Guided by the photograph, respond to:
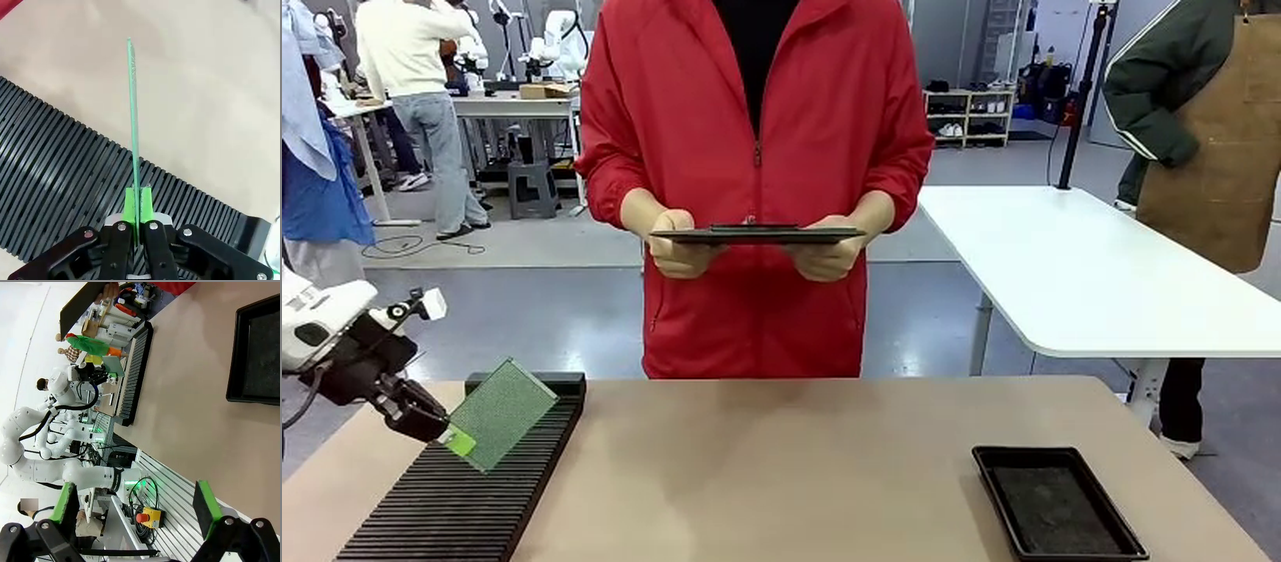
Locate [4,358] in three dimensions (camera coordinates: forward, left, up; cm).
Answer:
(415.6, 324.3, 155.5)

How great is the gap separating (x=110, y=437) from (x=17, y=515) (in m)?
2.806

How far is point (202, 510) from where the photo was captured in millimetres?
107

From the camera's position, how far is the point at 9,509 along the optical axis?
3.295 m

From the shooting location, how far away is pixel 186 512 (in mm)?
664

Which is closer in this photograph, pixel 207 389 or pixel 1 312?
pixel 207 389

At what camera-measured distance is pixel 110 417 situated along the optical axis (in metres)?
2.093

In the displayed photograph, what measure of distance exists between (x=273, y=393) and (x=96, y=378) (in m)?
0.789

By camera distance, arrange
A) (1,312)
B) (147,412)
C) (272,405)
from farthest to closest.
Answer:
(1,312) > (147,412) > (272,405)

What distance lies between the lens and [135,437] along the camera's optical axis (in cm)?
85.3

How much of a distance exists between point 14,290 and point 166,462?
5.730 m

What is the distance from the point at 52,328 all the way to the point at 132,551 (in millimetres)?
5103

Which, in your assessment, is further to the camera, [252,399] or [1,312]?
[1,312]

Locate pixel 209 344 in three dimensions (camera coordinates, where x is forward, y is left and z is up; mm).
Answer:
(476, -174, 192)

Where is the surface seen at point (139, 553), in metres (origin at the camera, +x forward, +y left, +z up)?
(0.645, -0.002, -0.467)

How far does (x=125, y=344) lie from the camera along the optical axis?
5.118m

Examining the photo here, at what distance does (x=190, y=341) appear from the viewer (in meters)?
0.569

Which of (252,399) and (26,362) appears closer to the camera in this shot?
(252,399)

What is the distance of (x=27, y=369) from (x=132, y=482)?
4.588 meters

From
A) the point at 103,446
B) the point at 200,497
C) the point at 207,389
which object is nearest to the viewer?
the point at 200,497

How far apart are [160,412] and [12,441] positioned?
68.5 cm

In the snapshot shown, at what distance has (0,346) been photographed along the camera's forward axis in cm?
405.6

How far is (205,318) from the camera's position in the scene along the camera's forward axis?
0.503 metres
